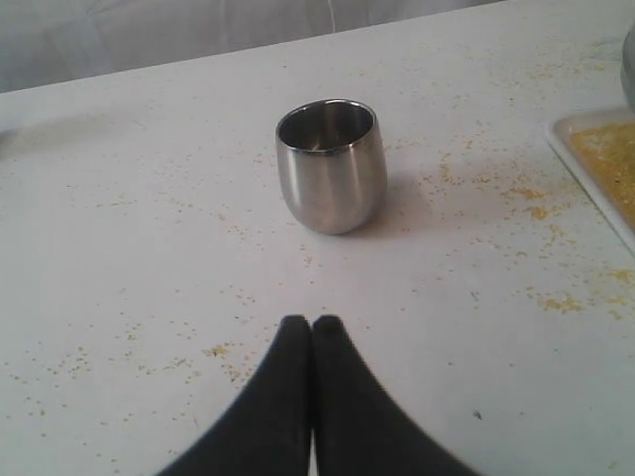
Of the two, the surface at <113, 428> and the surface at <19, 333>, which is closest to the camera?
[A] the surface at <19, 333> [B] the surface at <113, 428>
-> [B] the surface at <113, 428>
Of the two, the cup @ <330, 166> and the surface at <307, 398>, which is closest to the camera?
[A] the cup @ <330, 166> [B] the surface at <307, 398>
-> [B] the surface at <307, 398>
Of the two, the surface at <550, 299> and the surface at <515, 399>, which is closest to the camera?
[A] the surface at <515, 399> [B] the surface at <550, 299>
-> [A] the surface at <515, 399>
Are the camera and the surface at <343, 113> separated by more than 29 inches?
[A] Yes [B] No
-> [B] No
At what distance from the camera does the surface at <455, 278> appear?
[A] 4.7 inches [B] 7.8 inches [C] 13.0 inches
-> [C] 13.0 inches
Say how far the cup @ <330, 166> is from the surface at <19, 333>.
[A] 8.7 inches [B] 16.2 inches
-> [A] 8.7 inches
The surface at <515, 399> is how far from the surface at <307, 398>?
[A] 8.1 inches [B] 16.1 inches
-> [A] 8.1 inches
